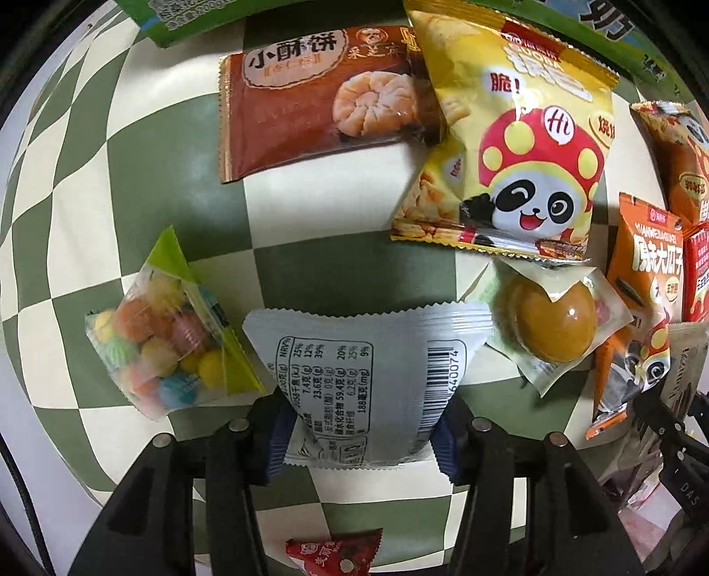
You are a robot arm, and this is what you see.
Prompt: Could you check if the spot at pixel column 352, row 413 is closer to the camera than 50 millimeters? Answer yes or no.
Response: no

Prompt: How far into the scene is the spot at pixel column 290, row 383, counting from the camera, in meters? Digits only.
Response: 0.080

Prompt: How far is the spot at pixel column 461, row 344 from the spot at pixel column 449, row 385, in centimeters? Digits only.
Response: 1.4

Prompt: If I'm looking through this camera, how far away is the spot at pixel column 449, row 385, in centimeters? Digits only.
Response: 7.9

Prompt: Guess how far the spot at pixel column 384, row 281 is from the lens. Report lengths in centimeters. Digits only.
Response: 10.3

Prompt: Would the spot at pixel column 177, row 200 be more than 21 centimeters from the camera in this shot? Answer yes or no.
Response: no

